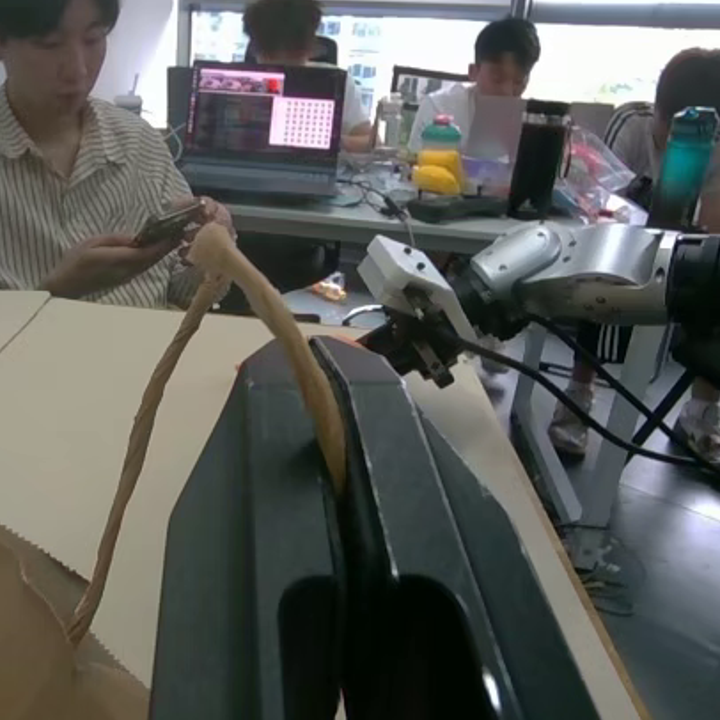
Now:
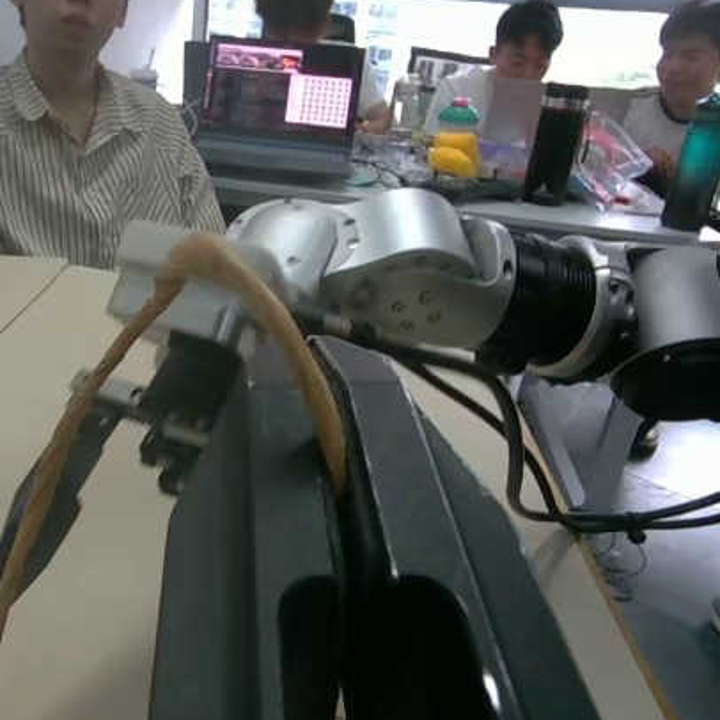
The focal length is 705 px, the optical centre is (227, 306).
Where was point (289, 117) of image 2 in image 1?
[273, 140]
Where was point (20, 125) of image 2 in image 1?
[2, 160]
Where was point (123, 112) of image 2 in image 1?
[107, 144]
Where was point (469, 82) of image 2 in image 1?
[450, 99]
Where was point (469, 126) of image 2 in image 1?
[451, 144]
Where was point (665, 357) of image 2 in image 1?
moved
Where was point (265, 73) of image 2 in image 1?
[248, 97]
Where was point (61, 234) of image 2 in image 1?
[45, 266]
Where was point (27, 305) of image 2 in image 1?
[9, 341]
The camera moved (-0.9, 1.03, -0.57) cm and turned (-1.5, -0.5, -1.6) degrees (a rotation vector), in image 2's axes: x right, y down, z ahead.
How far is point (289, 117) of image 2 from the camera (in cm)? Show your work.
Match in image 1: (273, 140)
Lens distortion: small
With the camera's turn undone = (273, 140) rotated by (1.5, 0.5, 1.6) degrees = (284, 122)
Parallax in x = 284 − 289 = -5 px, too small to triangulate
Depth ≈ 136.7 cm
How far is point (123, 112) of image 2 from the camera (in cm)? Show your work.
Match in image 1: (107, 144)
Lens distortion: small
With the camera's turn undone = (107, 144) rotated by (1.5, 0.5, 1.6) degrees = (117, 121)
Parallax in y = 121 − 112 = 9 px, too small to triangulate
Depth ≈ 96.3 cm
